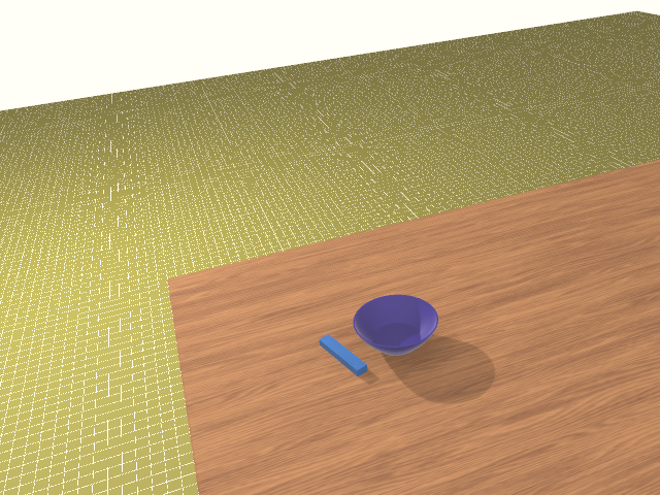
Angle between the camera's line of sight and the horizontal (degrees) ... 30°
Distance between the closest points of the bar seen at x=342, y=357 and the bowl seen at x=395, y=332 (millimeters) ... 18 mm
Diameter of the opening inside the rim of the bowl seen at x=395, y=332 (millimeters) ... 95 mm
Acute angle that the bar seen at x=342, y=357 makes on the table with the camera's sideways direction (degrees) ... 54°
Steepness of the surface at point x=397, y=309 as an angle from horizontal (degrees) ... 53°
